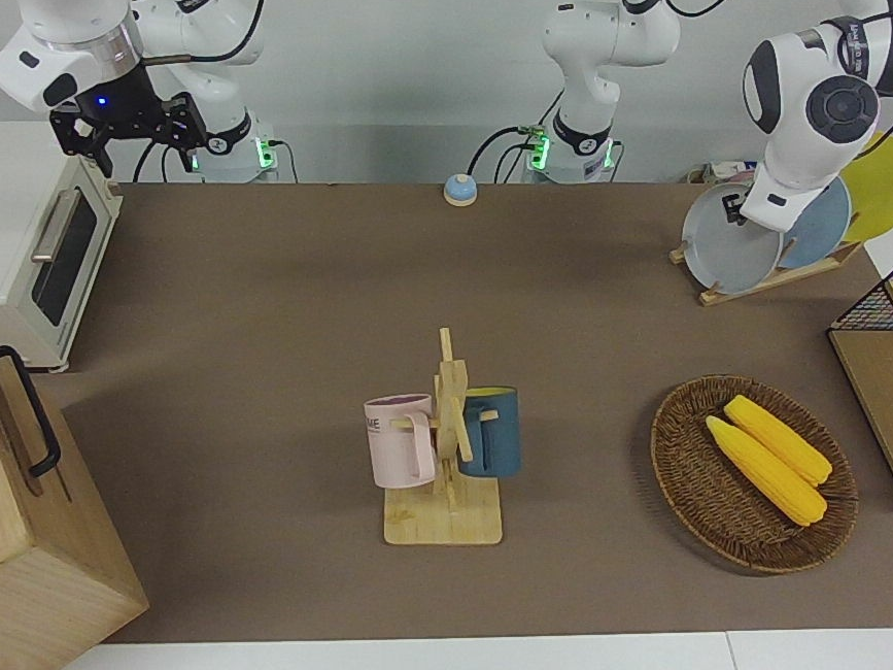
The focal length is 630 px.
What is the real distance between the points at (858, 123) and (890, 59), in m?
0.11
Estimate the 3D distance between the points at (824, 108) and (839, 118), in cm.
1.8
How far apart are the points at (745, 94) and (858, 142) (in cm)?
15.9
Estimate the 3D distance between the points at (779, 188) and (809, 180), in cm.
4.0
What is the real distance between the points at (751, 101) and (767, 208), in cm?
13.8
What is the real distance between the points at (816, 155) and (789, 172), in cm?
6.6
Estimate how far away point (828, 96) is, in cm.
67.4
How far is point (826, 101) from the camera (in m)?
0.67
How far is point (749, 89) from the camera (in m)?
0.78
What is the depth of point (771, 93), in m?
0.74
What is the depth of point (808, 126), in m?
0.68
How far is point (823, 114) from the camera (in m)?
0.68
